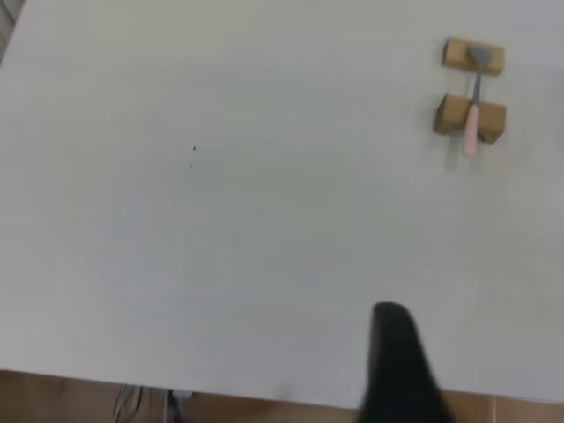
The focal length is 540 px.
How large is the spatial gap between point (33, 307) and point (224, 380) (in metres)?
0.178

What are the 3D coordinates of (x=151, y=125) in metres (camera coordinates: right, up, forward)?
(-0.135, 0.091, 0.535)

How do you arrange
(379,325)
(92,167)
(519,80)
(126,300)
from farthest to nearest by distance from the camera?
(519,80) → (92,167) → (126,300) → (379,325)

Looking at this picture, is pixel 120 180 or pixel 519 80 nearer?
pixel 120 180

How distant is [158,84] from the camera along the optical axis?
551 mm

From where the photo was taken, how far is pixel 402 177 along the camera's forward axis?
0.525 metres

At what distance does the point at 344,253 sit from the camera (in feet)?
1.634

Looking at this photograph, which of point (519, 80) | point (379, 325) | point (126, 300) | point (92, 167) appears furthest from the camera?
point (519, 80)

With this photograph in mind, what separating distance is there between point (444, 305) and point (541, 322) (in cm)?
8.6

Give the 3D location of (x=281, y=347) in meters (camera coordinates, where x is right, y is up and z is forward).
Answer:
(-0.006, -0.113, 0.470)

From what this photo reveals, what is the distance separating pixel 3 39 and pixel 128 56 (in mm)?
143

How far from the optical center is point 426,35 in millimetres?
581

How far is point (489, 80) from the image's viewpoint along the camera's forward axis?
56.5cm

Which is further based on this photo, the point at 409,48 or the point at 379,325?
the point at 409,48

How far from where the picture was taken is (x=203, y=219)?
504 mm

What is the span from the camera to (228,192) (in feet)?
1.687

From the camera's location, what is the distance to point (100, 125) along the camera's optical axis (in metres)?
0.533

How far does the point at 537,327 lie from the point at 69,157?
458 mm

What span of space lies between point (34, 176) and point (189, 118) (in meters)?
0.155

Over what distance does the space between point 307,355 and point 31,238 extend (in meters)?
0.271

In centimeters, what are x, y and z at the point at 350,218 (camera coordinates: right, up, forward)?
(5.9, -0.1, 50.9)

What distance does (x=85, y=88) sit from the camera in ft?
1.792

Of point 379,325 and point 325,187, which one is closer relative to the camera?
point 379,325
